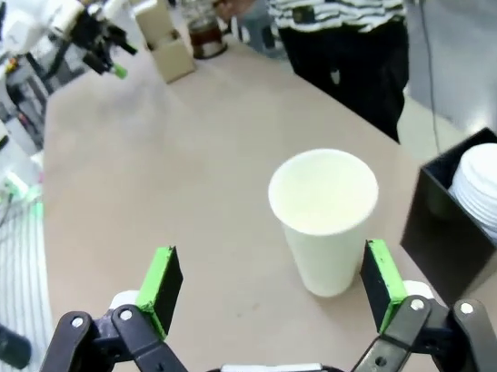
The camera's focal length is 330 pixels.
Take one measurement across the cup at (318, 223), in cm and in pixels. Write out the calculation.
Actual span: about 8.1 cm
Opposite edges: (285, 238), (377, 199)
Span in pixels = sqrt((377 - 285)^2 + (238 - 199)^2) = 100 px
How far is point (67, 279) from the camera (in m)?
0.451
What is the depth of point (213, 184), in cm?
52.6
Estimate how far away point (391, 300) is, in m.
0.093
